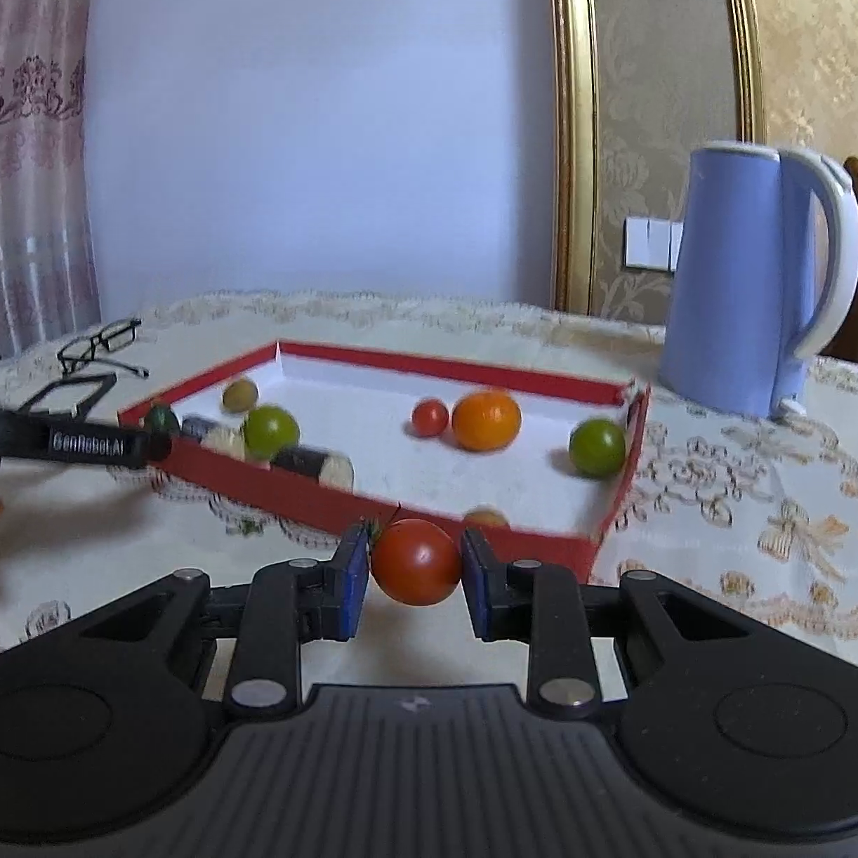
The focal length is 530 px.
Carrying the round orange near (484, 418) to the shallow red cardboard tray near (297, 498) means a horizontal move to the left in the frame.
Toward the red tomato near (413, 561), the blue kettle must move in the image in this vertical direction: down.
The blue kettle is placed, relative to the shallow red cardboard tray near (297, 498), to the right in this shot.
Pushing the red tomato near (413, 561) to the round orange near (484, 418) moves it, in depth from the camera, farther
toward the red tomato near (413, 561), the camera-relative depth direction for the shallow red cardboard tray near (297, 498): closer
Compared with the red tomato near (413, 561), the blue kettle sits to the right in the photo.
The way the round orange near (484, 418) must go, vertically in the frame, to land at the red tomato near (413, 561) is down.
